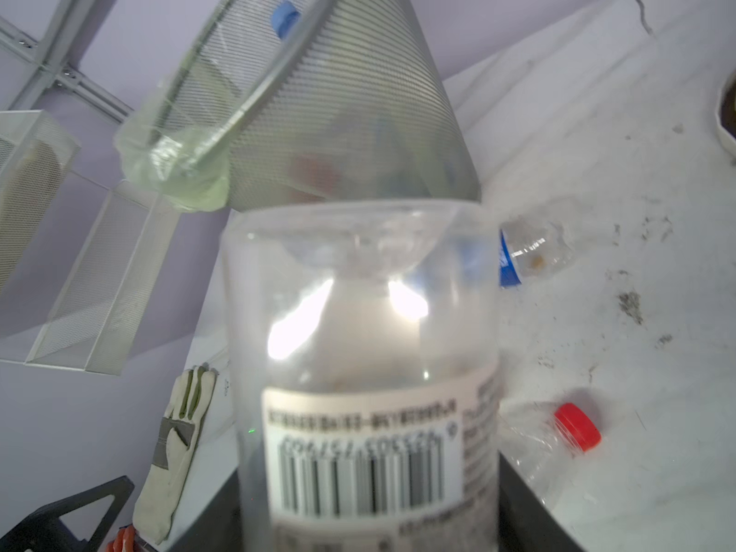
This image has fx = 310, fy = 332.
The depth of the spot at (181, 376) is 24.8 inches.
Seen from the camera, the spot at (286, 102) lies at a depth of 6.9 inches.
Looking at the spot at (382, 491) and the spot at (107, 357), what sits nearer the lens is the spot at (382, 491).
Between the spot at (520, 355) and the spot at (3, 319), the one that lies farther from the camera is the spot at (3, 319).
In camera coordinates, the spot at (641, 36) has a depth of 13.4 inches.
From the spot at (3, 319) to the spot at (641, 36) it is 37.4 inches.
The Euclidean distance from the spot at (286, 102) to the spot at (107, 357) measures 20.3 inches.
